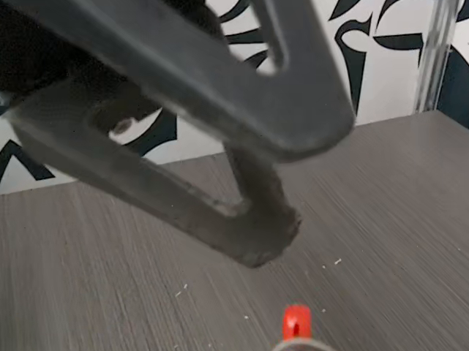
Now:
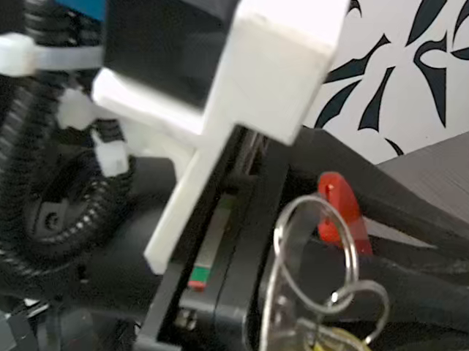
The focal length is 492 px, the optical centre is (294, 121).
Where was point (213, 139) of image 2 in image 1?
moved
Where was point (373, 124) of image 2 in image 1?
hidden
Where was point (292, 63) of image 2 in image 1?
moved
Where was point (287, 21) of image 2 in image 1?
moved
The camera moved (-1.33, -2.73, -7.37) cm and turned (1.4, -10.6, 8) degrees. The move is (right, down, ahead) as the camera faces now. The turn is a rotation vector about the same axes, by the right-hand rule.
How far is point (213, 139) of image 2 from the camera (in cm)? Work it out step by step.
Match in image 1: it moved, so can't triangulate
Depth by eye: about 10.8 cm
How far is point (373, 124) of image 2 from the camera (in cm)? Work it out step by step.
Match in image 1: hidden, so can't triangulate
Depth by eye: about 86.3 cm
